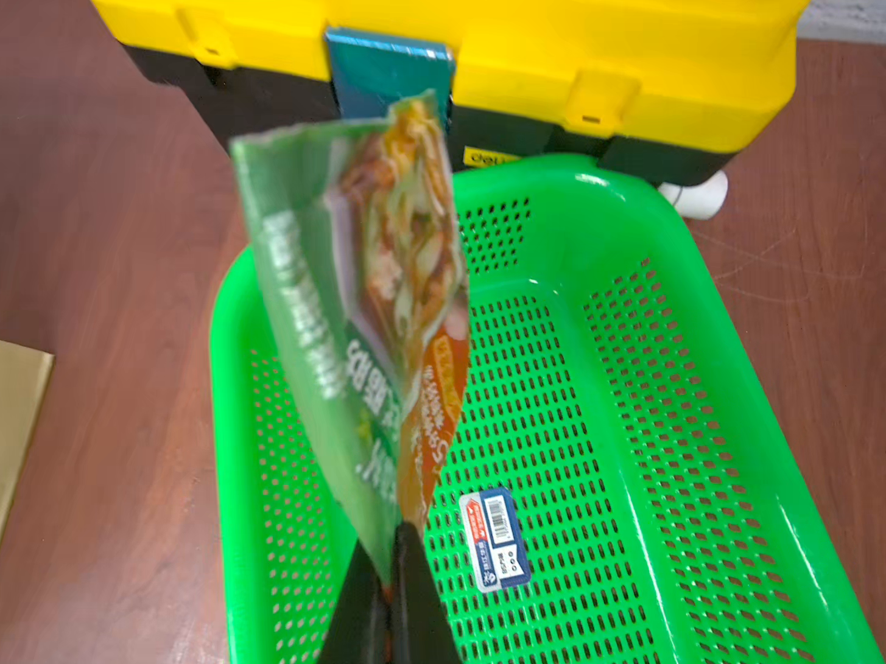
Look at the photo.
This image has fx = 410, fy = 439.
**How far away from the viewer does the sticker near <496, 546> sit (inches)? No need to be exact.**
Around 11 inches

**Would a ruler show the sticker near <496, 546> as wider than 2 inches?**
No

